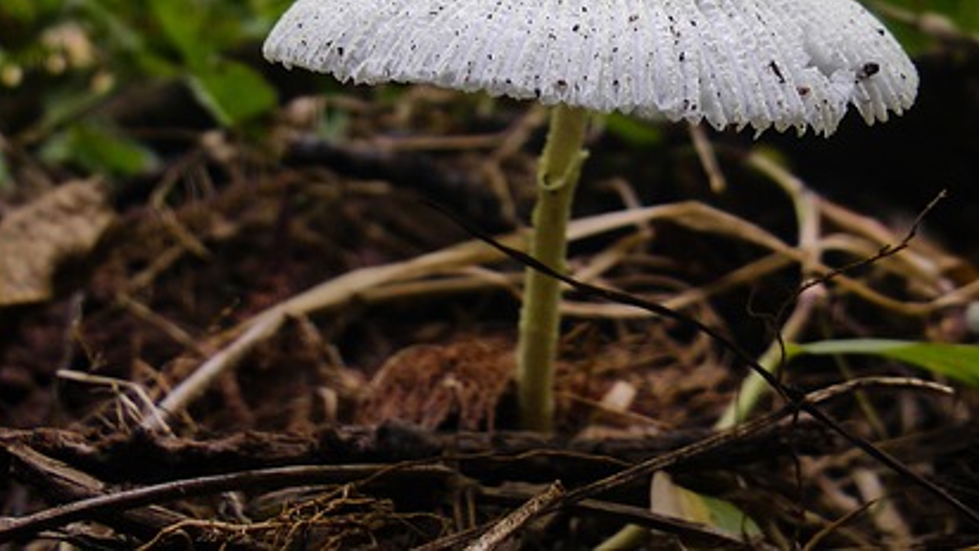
[request] What's the camera's distance to the mushroom cap located at (604, 1)?
[reply] 168 mm.
